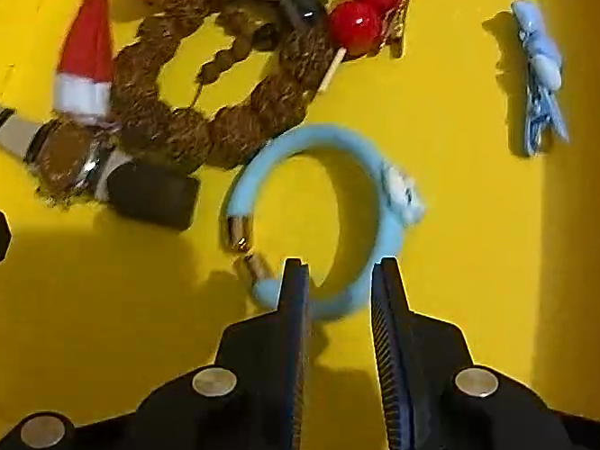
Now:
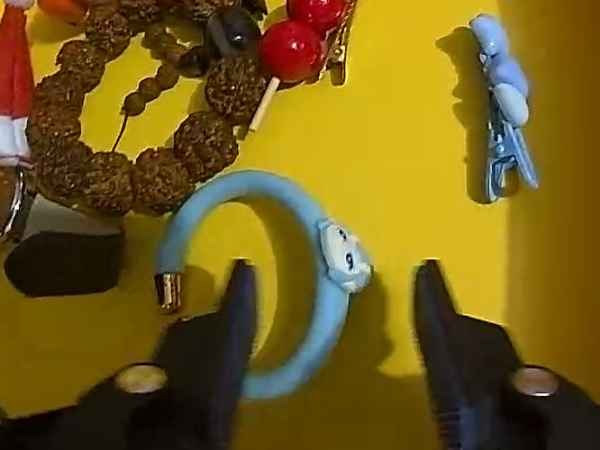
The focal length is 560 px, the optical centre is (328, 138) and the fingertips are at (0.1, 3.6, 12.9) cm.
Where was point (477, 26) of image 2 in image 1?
[517, 9]
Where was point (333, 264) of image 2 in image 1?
[395, 198]
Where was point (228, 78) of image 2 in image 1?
[301, 46]
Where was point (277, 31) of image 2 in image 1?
[343, 9]
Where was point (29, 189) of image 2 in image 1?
[105, 147]
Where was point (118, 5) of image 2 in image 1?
out of view
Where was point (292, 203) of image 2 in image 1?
[356, 150]
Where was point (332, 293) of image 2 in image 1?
[393, 223]
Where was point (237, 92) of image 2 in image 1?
[309, 58]
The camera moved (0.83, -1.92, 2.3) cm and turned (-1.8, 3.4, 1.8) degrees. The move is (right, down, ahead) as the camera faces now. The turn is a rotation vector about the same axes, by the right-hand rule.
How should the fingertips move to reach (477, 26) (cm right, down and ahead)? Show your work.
Same point in image 1: (517, 9)
Lens distortion: too large to triangulate
Estimated depth ≈ 15.8 cm
Right of the camera ≈ 4.4 cm
Down from the camera ≈ -3.3 cm
Offset = (right, down, depth) − fingertips = (4.4, -3.3, 15.8) − (0.1, 3.6, 12.9) = (4.3, -6.9, 2.9) cm
Between the fingers? no
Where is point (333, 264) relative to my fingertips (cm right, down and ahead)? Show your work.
Same point in image 1: (395, 198)
Lens distortion: small
With the camera's turn undone = (395, 198) rotated by (1.8, -3.4, -1.8) degrees = (363, 178)
Disparity in y = 178 − 264 = -86 px
Pixels from centre = 178 − 138 = 40 px
Depth = (focal length × move down − pixels from centre × move ahead) ÷ disparity = (560 × (-1.92) − 40 × 2.3) ÷ (-86) = (-1075.2 − 92) ÷ (-86) = -1167.2 ÷ (-86) = 13.6 cm
Right of the camera = (x − centre x) × depth ÷ focal length = (333 − 328) × 13.6 ÷ 560 = 0.1 cm
Down from the camera = (y − centre y) × depth ÷ focal length = (264 − 138) × 13.6 ÷ 560 = 3.1 cm
Offset = (right, down, depth) − fingertips = (0.1, 3.1, 13.6) − (0.1, 3.6, 12.9) = (0.0, -0.5, 0.7) cm
Between the fingers? maybe
